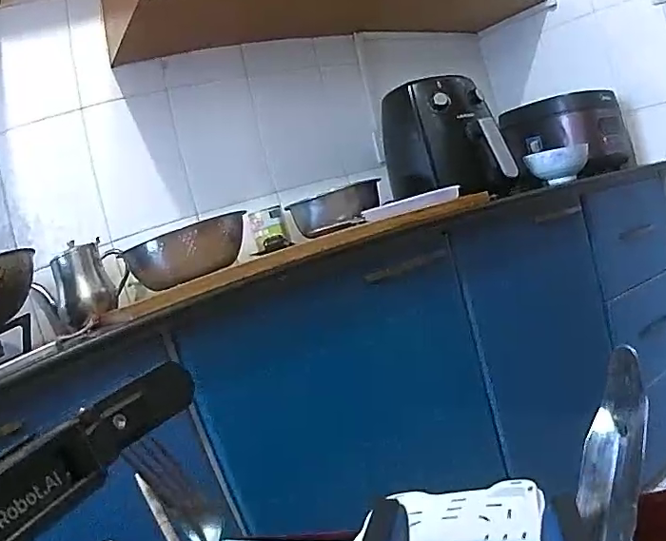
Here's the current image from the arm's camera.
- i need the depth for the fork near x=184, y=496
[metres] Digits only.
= 0.244
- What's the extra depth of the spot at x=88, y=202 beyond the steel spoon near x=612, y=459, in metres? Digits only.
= 0.994
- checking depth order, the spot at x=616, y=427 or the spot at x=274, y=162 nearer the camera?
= spot at x=616, y=427
